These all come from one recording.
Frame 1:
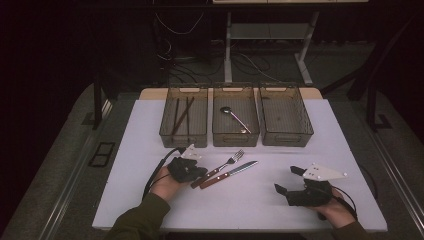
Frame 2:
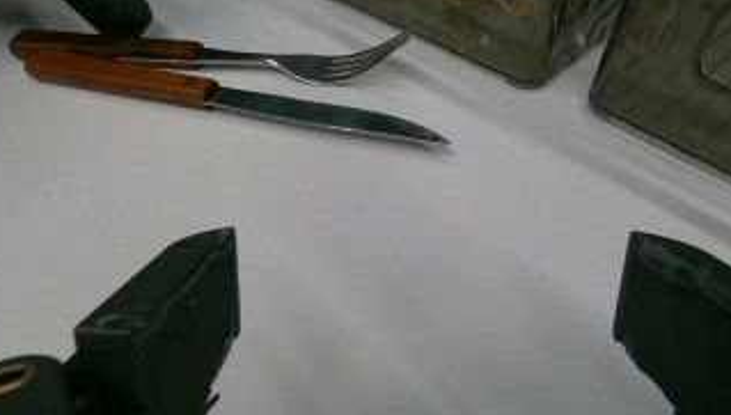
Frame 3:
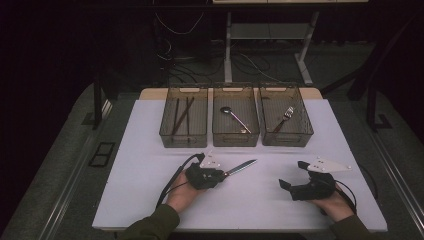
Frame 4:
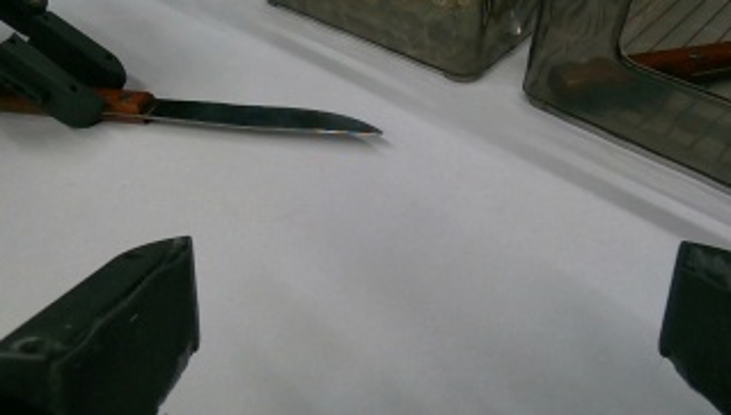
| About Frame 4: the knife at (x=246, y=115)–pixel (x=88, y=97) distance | 67 mm |
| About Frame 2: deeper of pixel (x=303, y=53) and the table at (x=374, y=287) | pixel (x=303, y=53) |
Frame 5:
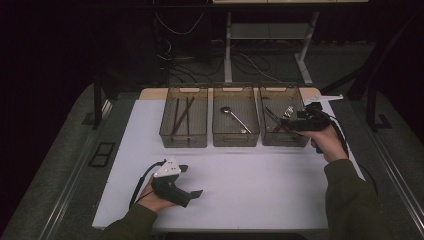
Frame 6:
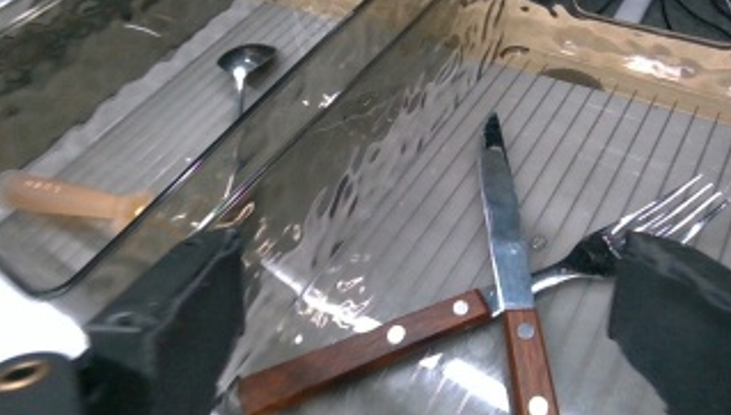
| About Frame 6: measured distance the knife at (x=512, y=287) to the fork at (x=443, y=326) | 33 mm |
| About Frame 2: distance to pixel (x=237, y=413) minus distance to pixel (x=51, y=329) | -20 mm |
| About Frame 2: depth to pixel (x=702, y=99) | 177 mm |
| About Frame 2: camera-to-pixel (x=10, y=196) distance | 194 mm |
